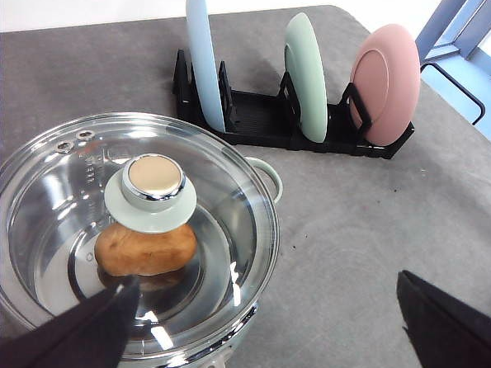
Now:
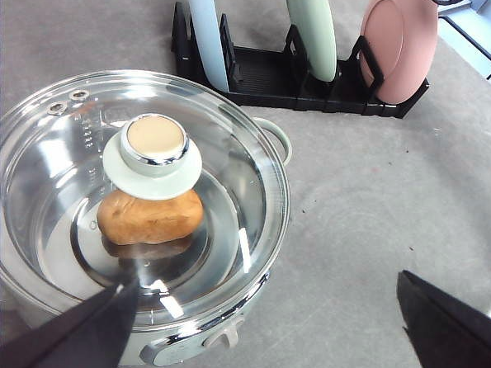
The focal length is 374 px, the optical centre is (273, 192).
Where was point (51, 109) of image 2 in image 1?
[58, 147]
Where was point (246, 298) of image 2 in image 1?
[234, 330]
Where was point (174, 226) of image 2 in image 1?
[168, 259]
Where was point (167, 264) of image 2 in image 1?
[160, 296]
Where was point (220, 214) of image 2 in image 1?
[213, 248]
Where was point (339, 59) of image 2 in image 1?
[330, 104]
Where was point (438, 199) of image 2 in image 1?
[425, 237]
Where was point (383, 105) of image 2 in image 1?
[371, 146]
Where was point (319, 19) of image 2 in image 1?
[310, 68]
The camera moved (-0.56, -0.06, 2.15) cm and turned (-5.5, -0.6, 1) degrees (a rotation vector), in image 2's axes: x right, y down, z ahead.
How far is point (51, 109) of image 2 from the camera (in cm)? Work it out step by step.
Same point in image 1: (58, 147)
Lens distortion: small
Without the rotation = (58, 147) rotated by (5.5, 0.6, -1) degrees = (59, 114)
Parallax in x = 59 - 51 = 8 px, too small to triangulate
Depth ≈ 31.4 cm
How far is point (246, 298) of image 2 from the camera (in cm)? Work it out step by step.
Same point in image 1: (234, 330)
Lens distortion: small
Without the rotation = (234, 330) rotated by (5.5, 0.6, -1) degrees = (241, 291)
Parallax in y = 291 - 298 = -7 px, too small to triangulate
Depth ≈ 29.8 cm
